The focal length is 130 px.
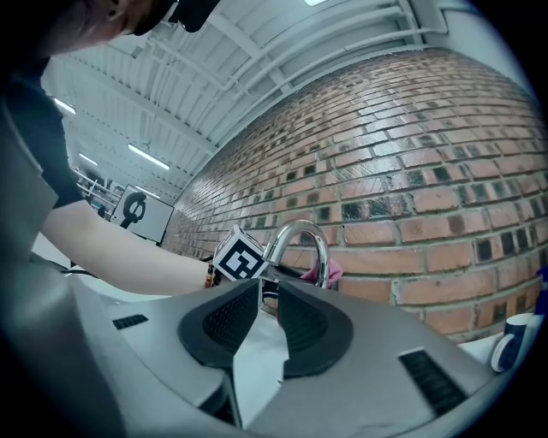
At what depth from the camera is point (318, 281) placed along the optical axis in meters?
0.210

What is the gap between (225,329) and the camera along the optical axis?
6.3 centimetres

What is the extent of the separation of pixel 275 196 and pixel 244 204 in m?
0.198

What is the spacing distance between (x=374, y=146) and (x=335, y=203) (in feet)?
0.736

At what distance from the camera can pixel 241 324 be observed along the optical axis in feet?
0.263

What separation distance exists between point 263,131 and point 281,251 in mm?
1054

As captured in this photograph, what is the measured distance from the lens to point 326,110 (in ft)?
1.689

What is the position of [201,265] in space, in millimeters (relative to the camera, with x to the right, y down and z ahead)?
(-117, 84, 198)

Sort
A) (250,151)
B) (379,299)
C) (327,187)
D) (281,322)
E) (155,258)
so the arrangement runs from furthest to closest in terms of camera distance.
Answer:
1. (250,151)
2. (327,187)
3. (379,299)
4. (155,258)
5. (281,322)

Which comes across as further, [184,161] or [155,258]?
[184,161]

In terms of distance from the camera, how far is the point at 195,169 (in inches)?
121.22

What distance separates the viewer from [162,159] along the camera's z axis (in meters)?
2.687

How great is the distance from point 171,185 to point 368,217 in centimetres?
534.8

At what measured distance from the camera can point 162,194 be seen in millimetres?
4147

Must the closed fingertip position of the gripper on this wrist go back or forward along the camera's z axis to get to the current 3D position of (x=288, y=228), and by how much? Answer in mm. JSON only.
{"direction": "forward", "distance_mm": 63}

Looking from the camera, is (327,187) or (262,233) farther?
(262,233)

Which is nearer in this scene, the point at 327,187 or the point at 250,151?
the point at 327,187

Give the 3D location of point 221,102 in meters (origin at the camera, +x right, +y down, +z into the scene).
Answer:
(-0.729, -1.707, 1.474)

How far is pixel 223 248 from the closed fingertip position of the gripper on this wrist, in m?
0.100

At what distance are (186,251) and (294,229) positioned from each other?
1169 mm

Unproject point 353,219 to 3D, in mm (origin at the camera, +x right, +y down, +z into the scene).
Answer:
(201, 6, 282)

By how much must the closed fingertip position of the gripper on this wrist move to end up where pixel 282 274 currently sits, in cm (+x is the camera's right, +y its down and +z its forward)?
(3.0, 5.4, 12.1)

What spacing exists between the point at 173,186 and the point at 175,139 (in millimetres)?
2440

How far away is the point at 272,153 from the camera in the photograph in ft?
2.159

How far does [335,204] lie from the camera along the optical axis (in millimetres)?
328

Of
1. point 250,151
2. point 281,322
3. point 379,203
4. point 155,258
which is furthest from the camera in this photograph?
point 250,151

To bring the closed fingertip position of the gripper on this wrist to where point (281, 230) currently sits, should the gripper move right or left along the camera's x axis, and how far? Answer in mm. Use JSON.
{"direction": "right", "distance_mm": 21}
